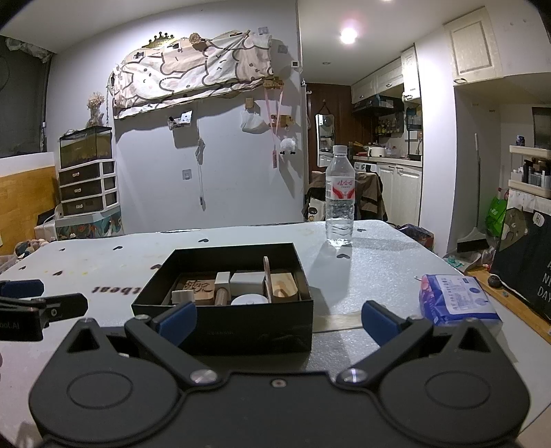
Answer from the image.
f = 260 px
Between the spot at pixel x=471, y=330 and the bench at x=379, y=262, the nearer to the camera turns out to be the spot at pixel x=471, y=330.
The real-world distance between the spot at pixel x=210, y=278 and the bench at x=379, y=262 is approximately 31.8 centimeters.
In this image, the depth of the spot at pixel x=79, y=166 is roughly 104.5 centimeters.
In this photo, of the spot at pixel x=271, y=23 and the spot at pixel x=247, y=302, the more distant one is the spot at pixel x=271, y=23.
Going straight from the spot at pixel x=243, y=313 to the spot at pixel x=247, y=302 covers 9.8 centimeters.
Seen from the camera, the spot at pixel x=243, y=313 lies at a depth of 24.1 centimeters.
Looking at the spot at pixel x=210, y=278 and the spot at pixel x=126, y=127, what sits nearer the lens is the spot at pixel x=210, y=278.
Straight-line distance, the spot at pixel x=471, y=330 to the spot at pixel x=79, y=166: 158.6 centimeters.
